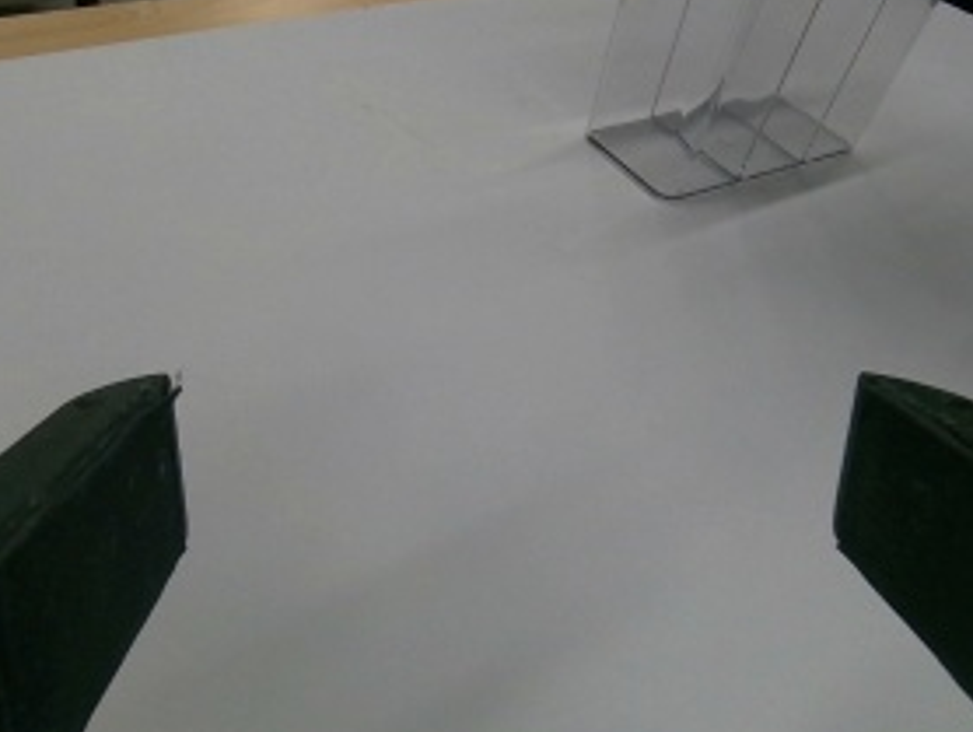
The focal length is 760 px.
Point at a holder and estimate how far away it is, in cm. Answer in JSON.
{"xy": [757, 64], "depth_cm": 28.3}
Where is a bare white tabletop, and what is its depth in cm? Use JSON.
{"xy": [390, 380], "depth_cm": 23.7}
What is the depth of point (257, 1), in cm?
45.8
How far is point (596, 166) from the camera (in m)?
0.333
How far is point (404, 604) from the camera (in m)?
0.187
